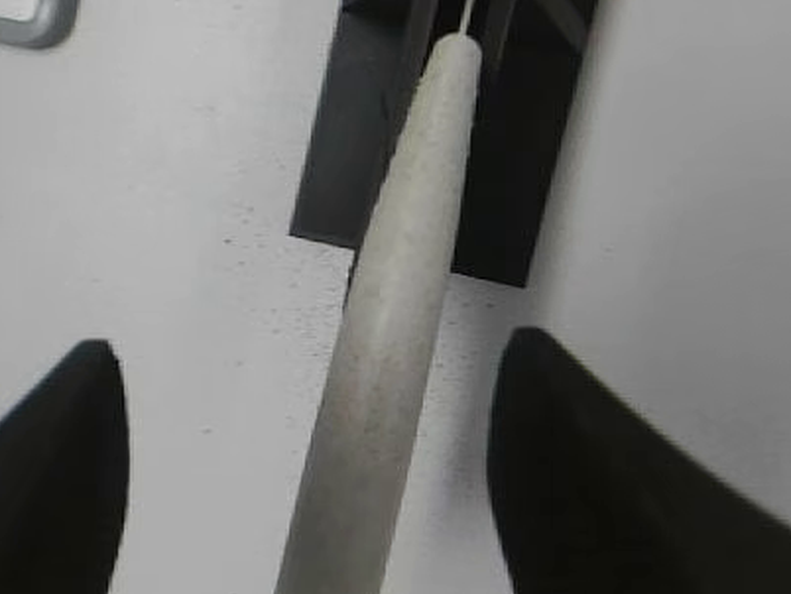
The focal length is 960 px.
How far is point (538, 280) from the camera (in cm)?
30.8
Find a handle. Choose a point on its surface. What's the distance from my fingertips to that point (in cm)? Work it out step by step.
Where the fingertips would meet: at (311, 412), depth ≈ 12.1 cm
Handle: at (384, 349), depth ≈ 17.0 cm
Forward = object depth − fingertip depth = 17.0 − 12.1 = 4.9 cm
Right of the fingertips ≈ 1.2 cm
Down from the fingertips ≈ -0.1 cm
Distance = √(forward² + right² + down²) = √(4.9² + 1.2² + (-0.1)²) = 5.0 cm
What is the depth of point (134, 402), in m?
0.328
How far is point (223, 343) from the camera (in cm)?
32.3
